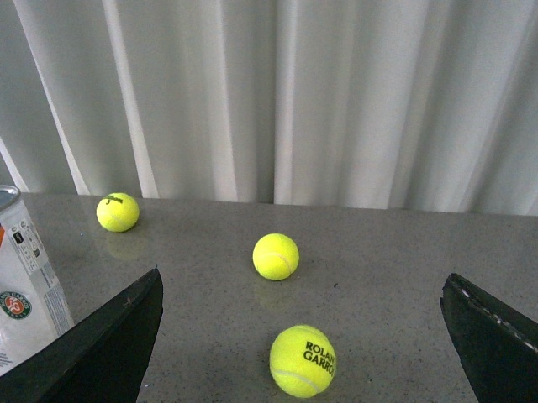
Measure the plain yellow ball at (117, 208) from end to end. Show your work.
Actual size ≈ 6.7 cm
Endpoints: (117, 193), (117, 232)
Size in the image = 232 − 193 = 39 px
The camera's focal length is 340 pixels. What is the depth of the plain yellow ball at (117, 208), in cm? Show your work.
Depth = focal length × actual size / size in the image = 340 × 6.7 / 39 = 58.4 cm
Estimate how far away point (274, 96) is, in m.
0.599
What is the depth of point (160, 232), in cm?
60.1
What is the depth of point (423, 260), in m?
0.538
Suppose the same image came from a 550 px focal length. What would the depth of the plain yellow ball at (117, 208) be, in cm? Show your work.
Depth = focal length × actual size / size in the image = 550 × 6.7 / 39 = 94.5 cm
